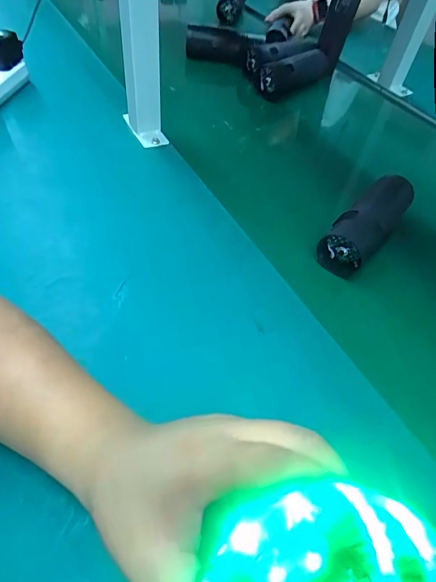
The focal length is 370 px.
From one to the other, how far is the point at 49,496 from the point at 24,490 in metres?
0.02

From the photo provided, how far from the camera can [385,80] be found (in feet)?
2.51

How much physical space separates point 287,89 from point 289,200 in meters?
0.38

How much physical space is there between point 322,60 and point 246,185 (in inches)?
13.95

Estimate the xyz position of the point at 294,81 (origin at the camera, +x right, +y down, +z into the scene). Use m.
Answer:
(0.148, -0.404, 0.719)

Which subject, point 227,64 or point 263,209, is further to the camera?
point 263,209

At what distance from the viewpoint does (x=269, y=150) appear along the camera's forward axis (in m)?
0.98

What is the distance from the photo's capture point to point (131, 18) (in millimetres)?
464

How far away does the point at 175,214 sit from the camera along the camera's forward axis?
51.5cm

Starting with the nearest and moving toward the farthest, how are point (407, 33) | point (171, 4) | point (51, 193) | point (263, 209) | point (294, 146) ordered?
point (51, 193) < point (407, 33) < point (294, 146) < point (263, 209) < point (171, 4)

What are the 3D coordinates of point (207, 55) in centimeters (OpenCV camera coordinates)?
(-2.2, -49.5, 78.4)

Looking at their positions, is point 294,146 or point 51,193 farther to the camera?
point 294,146

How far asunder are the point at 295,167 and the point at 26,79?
65.8cm

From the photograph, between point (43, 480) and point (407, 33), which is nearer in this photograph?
point (43, 480)

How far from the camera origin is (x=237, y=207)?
105.7 cm

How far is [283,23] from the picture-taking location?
2.660ft

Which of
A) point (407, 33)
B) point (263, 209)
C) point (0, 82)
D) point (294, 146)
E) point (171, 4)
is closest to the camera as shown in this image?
point (0, 82)

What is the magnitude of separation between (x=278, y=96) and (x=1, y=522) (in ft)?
2.51

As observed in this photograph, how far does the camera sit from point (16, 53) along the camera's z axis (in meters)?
0.58

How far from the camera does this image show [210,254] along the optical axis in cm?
45.8

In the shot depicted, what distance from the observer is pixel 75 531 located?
263 mm

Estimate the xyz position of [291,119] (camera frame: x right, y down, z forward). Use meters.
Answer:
(0.168, -0.392, 0.852)

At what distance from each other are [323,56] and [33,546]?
2.878 feet
